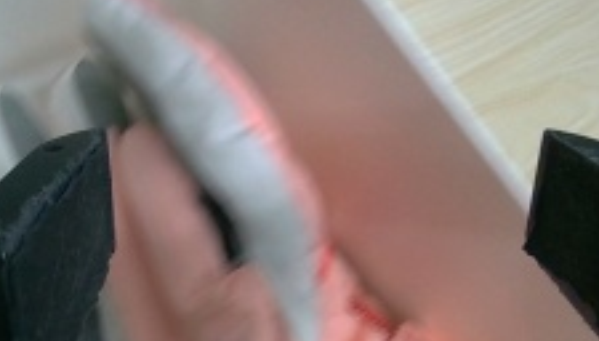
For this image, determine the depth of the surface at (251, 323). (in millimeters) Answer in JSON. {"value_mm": 194}
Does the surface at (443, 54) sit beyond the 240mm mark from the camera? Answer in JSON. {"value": true}
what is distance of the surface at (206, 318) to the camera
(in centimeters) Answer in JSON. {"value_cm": 19}
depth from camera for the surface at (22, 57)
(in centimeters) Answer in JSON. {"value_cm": 26}
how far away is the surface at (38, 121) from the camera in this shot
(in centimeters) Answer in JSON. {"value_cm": 26}
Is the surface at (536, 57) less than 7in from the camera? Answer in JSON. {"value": false}
